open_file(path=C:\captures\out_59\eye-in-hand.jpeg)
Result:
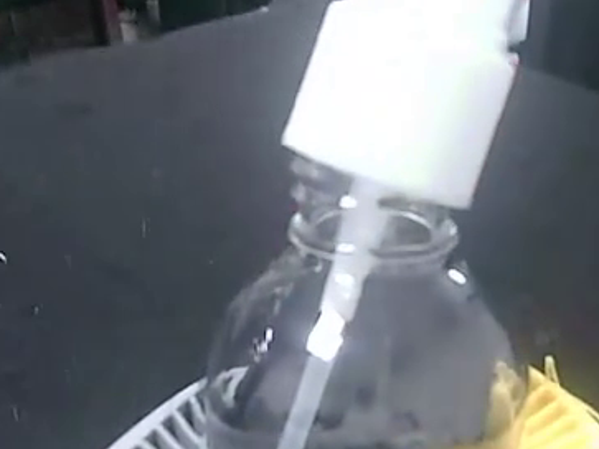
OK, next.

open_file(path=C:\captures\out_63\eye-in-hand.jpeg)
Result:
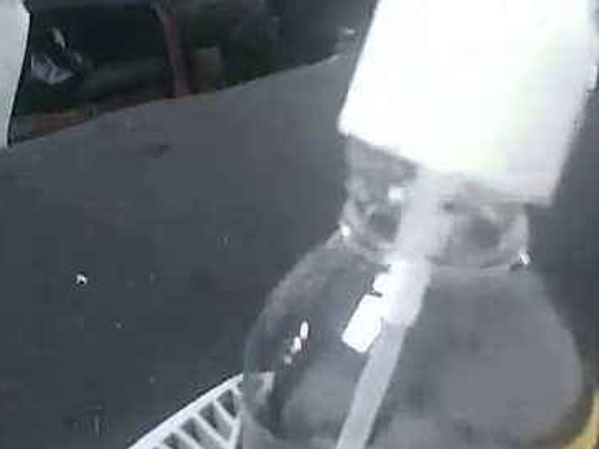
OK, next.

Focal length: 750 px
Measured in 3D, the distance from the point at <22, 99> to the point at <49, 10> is 15 centimetres.
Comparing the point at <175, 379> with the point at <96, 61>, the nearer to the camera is the point at <175, 379>.
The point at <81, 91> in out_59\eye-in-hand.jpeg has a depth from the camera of 40 centimetres.
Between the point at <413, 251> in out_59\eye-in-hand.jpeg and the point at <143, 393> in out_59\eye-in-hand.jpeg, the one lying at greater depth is the point at <143, 393> in out_59\eye-in-hand.jpeg.
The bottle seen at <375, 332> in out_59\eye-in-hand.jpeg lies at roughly 9 centimetres from the camera.
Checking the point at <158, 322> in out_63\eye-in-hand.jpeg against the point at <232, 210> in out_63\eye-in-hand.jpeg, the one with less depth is the point at <158, 322> in out_63\eye-in-hand.jpeg.
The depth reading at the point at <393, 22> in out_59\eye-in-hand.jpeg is 8 centimetres.
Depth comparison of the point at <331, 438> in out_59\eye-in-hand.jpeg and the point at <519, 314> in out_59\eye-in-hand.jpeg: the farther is the point at <519, 314> in out_59\eye-in-hand.jpeg.
